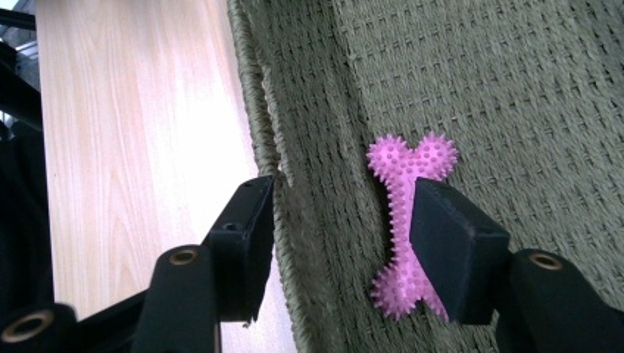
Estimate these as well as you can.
**Question:** Which object, the pink spiky bone-shaped toy near (408, 166) or the spot at pixel (47, 277), has more distance to the camera?
**Answer:** Farther: the spot at pixel (47, 277)

**Question:** Compared with the spot at pixel (184, 88), is the spot at pixel (343, 190) closer to the camera?
**Answer:** Yes.

**Question:** Of the spot at pixel (253, 174) and the spot at pixel (537, 228), which sits deeper in the scene?
**Answer:** The spot at pixel (253, 174) is further.

